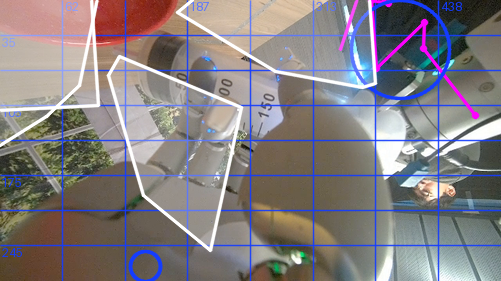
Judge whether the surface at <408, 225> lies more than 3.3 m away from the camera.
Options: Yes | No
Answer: No
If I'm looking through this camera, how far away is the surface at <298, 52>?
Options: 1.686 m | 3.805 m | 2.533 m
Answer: 1.686 m
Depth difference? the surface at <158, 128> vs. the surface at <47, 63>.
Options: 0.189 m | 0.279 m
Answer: 0.279 m
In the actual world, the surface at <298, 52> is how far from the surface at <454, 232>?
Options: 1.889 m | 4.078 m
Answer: 1.889 m
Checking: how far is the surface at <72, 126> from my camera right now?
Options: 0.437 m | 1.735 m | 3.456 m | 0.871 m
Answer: 0.437 m
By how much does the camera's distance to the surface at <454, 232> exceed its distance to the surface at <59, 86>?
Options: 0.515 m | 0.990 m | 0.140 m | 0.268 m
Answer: 0.990 m
